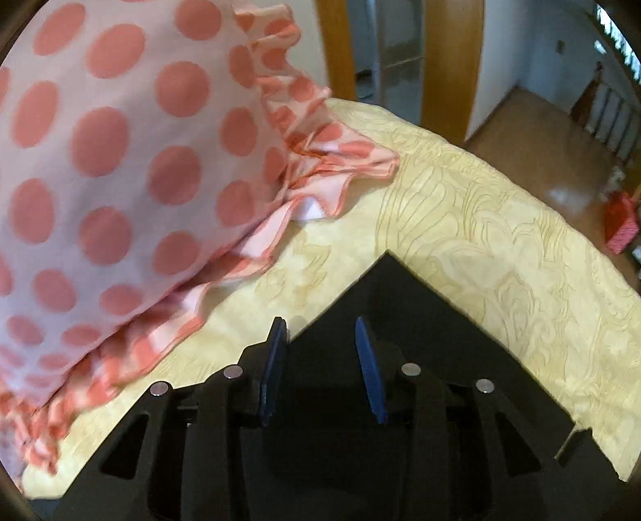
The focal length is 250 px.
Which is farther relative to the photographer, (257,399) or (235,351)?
(235,351)

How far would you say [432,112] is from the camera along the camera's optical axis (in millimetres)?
1097

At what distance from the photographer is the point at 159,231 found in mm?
118

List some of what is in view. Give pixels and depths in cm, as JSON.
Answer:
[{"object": "yellow patterned cover", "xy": [483, 222], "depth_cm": 14.7}]

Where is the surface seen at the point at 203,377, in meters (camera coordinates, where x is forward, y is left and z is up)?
(0.120, 0.066, -0.065)

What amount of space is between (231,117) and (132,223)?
0.271 ft

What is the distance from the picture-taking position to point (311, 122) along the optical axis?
203 millimetres

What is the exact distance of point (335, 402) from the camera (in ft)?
0.34

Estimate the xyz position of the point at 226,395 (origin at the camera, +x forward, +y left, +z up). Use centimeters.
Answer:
(6.3, 2.8, -4.0)

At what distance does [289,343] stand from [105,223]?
4.55 inches

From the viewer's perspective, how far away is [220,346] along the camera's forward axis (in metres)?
0.13

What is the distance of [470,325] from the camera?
0.11m

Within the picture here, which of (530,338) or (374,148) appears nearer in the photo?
(530,338)

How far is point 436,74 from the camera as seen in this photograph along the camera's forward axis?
0.90 meters

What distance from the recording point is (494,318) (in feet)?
0.38

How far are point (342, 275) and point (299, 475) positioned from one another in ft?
0.35

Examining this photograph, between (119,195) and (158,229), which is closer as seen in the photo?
(119,195)
